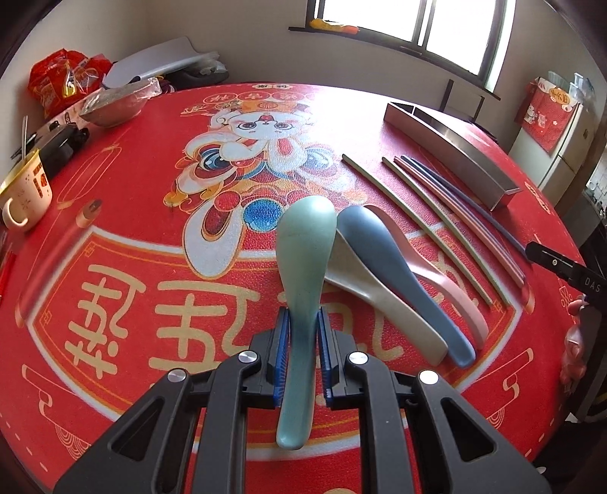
Which is further off, the teal spoon at pixel 304,266 or the blue spoon at pixel 398,277?
the blue spoon

Which one is deeper in the image, the pink spoon at pixel 444,281 or pixel 428,110?
pixel 428,110

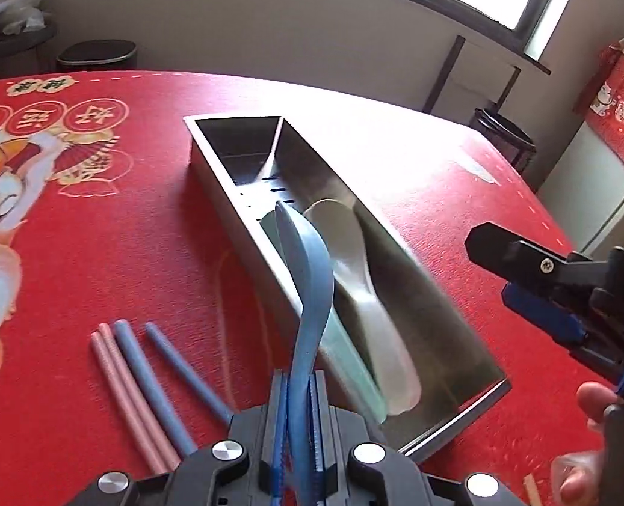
Which is further off, the blue spoon at pixel 308,294 or the long steel tray at pixel 425,306?
the long steel tray

Which one is deeper in the image, pixel 332,72 or pixel 486,448?
pixel 332,72

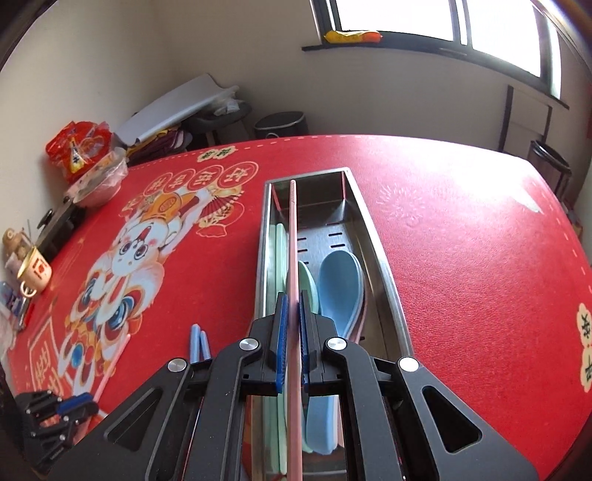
Which is further off, pixel 402,124 or the blue chopsticks at pixel 198,342?
pixel 402,124

Which one is deeper in the image, the green spoon at pixel 309,281 or the tray at pixel 385,281?
the green spoon

